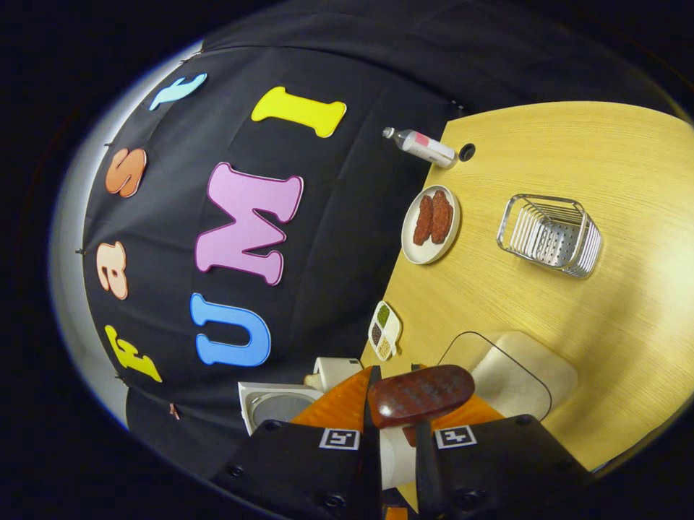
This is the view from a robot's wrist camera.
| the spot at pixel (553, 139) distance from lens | 21 cm |
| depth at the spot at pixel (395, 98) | 63 cm |
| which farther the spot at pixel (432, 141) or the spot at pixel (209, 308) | the spot at pixel (209, 308) |
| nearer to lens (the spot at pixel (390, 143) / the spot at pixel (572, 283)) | the spot at pixel (572, 283) |
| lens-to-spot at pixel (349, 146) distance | 66 cm |
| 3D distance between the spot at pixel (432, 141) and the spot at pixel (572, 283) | 44 cm |
